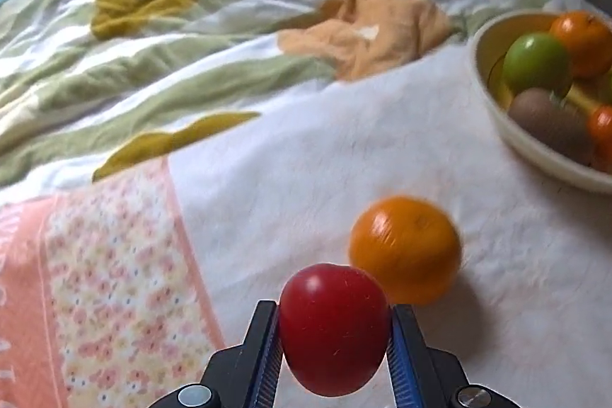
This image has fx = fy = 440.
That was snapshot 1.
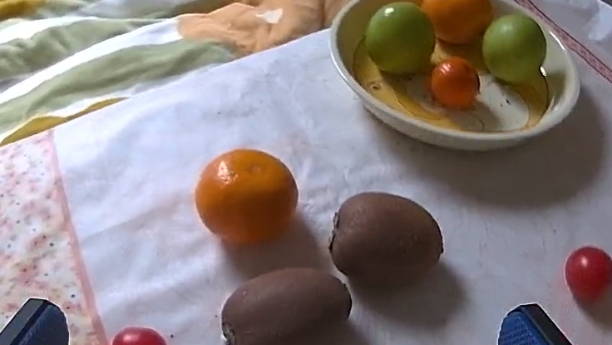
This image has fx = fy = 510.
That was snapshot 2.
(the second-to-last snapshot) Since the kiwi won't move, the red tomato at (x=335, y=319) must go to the right in the image to meet it.
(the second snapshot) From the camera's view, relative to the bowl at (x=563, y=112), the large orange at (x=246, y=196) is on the left.
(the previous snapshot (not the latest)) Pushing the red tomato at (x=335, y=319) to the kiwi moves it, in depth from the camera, farther
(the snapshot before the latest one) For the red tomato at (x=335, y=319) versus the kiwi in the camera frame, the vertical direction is down.
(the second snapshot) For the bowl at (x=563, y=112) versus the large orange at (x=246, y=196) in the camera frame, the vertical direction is up.
